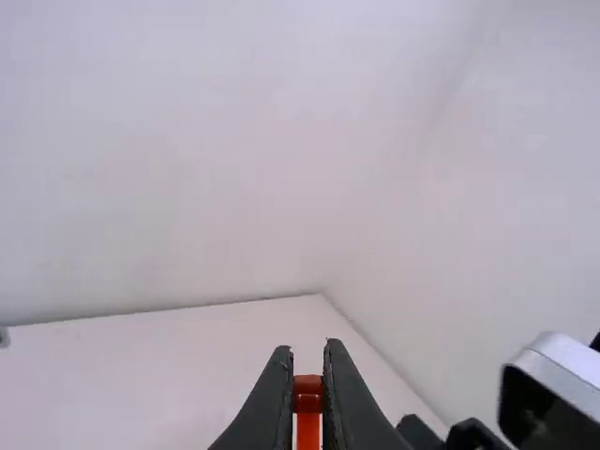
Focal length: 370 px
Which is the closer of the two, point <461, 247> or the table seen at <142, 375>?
table seen at <142, 375>
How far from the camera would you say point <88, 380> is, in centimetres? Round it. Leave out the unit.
48
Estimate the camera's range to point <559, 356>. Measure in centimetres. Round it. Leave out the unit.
12
